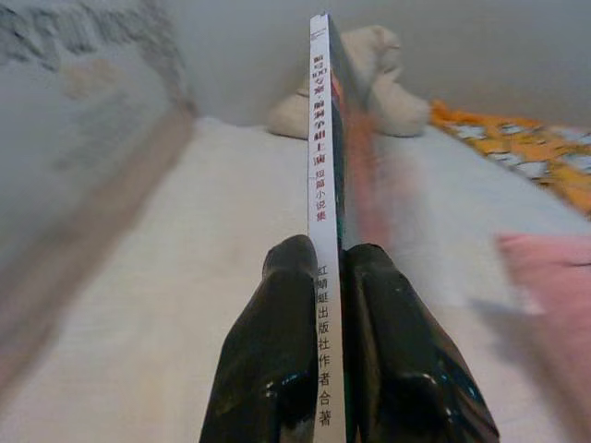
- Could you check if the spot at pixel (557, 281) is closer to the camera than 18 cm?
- no
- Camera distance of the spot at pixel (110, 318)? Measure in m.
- Approximately 0.428 m.
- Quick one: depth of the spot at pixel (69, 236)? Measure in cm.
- The spot at pixel (69, 236) sits about 52.4 cm away.
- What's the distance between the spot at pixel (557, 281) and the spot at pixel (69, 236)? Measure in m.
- Close to 0.589 m.
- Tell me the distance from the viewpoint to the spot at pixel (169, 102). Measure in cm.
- The depth is 108.0 cm.
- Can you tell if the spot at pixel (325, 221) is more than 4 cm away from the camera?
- yes
